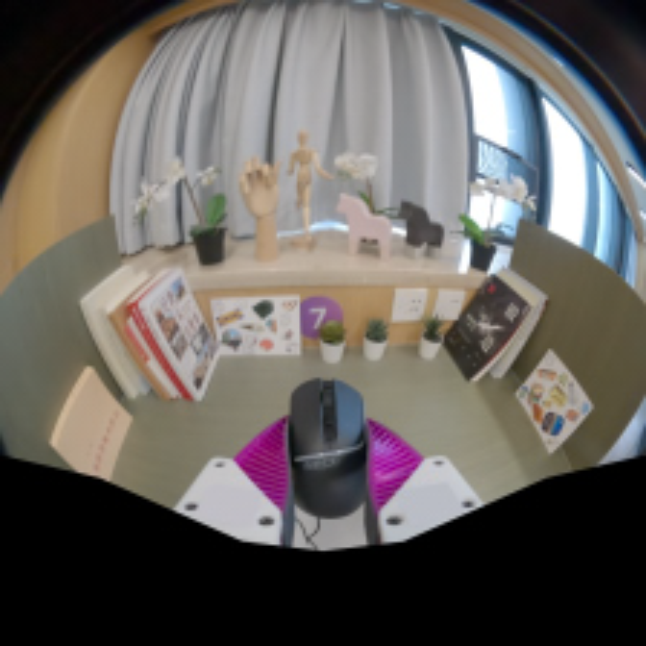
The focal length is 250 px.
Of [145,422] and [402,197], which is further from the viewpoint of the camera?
[402,197]

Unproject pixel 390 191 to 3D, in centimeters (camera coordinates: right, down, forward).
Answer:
(26.9, -52.3, 89.2)

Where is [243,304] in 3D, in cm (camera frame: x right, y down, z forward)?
(-20.3, -4.6, 61.8)

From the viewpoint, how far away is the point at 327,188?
91.5cm

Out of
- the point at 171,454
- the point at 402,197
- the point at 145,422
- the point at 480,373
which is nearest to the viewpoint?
the point at 171,454

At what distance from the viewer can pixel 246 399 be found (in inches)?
21.32

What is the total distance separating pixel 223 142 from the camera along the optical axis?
2.273 feet

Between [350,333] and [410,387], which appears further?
[350,333]

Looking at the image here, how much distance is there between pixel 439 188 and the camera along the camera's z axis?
87.7 centimetres

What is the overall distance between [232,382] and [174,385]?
0.147 metres

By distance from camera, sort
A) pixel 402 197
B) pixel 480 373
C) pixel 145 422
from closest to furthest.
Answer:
pixel 145 422, pixel 480 373, pixel 402 197

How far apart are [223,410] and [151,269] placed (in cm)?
50.8

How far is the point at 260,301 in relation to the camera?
62.0 centimetres

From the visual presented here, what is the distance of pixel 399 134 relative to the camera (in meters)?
0.768

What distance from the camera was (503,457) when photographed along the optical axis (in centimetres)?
38.4

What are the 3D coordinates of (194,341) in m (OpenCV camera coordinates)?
(-0.312, 0.047, 0.554)

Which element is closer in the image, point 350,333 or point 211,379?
point 211,379

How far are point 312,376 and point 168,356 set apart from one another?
34.3cm

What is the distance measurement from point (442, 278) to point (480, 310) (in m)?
0.152

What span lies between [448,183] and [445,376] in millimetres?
813

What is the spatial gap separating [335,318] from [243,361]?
272mm

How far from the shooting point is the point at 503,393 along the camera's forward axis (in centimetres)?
54.5

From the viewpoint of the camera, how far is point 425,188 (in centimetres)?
85.0
